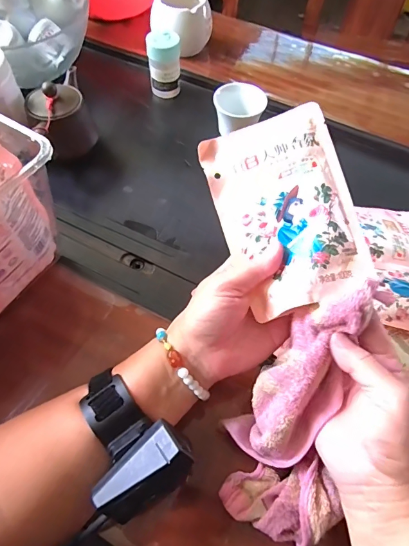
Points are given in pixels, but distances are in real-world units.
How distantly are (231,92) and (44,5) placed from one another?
12.22 inches

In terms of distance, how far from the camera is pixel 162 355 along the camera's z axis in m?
0.294

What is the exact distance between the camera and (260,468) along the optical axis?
29.8 cm

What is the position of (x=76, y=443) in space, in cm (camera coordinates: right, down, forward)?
(-9.2, 12.1, 26.7)

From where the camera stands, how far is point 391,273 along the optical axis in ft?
1.364

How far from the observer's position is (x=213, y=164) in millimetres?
330

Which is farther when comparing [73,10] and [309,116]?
[73,10]

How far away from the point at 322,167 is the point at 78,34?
0.470 metres

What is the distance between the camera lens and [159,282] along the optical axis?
438 mm

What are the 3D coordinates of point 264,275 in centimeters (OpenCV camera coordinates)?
(4.7, 0.2, 29.1)

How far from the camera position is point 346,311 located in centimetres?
25.9

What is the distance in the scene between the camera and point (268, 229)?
30.6 cm

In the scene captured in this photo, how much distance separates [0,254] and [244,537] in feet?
1.033

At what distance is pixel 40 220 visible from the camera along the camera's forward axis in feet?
1.196

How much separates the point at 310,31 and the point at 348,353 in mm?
1421

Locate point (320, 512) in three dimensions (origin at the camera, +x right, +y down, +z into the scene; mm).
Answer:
(85, 175, 273)

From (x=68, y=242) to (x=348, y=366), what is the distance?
331 mm

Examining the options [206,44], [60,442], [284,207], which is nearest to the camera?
[60,442]

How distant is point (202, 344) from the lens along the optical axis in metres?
0.290

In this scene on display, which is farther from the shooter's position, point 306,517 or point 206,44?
point 206,44

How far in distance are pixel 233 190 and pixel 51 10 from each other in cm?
46.1

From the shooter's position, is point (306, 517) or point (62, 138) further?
point (62, 138)

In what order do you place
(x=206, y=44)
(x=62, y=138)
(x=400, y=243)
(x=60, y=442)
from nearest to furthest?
(x=60, y=442) → (x=400, y=243) → (x=62, y=138) → (x=206, y=44)
